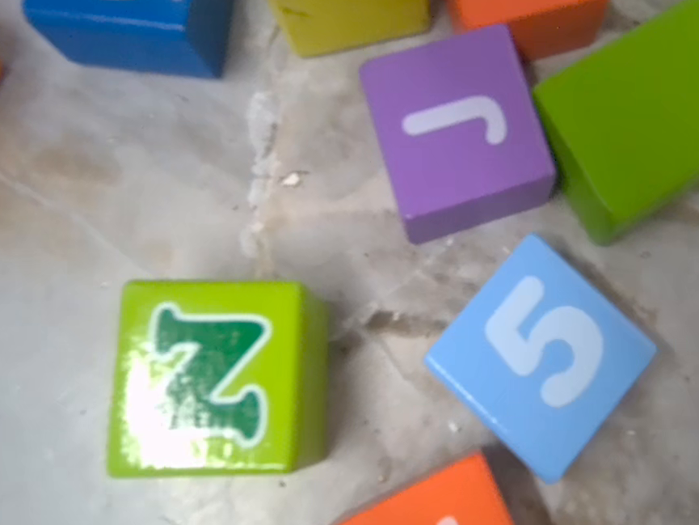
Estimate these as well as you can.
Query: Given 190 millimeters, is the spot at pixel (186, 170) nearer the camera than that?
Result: Yes.
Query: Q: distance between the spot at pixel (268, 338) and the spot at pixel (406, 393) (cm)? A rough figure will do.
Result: It's about 3 centimeters.
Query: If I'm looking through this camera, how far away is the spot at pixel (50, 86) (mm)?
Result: About 134 millimeters from the camera.
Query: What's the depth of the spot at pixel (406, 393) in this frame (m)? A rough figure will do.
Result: The depth is 0.10 meters.
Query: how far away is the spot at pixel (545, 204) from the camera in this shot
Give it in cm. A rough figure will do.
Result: Looks like 11 centimeters.
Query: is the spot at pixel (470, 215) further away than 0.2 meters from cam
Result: No.
